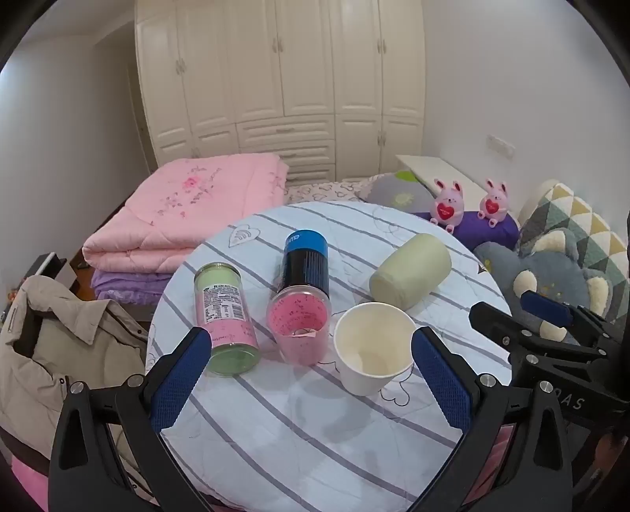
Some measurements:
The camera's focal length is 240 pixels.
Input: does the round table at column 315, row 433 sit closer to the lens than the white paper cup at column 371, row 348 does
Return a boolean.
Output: true
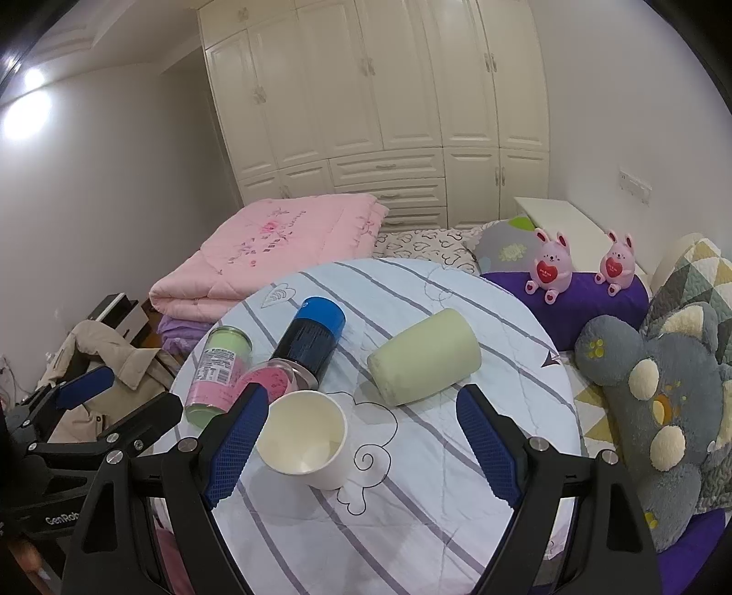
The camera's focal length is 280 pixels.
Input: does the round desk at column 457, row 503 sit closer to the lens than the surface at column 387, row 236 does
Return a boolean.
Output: true
